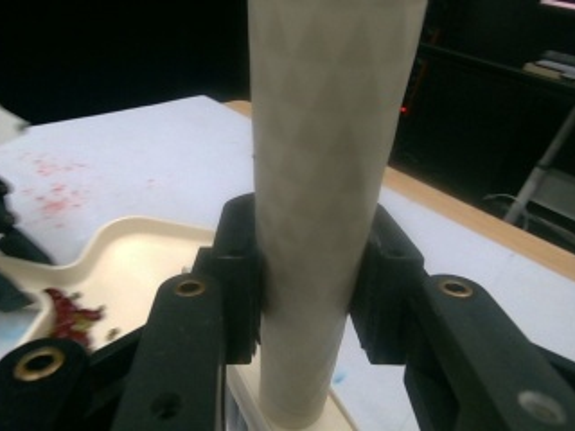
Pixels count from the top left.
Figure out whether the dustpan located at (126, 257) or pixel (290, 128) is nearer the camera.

pixel (290, 128)

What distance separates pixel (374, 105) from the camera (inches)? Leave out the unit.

2.4

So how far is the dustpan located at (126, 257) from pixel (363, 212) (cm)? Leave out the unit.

28.4

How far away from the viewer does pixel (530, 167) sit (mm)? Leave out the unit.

1496

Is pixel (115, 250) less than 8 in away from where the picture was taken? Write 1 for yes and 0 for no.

0

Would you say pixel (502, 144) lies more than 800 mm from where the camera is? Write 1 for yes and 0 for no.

1

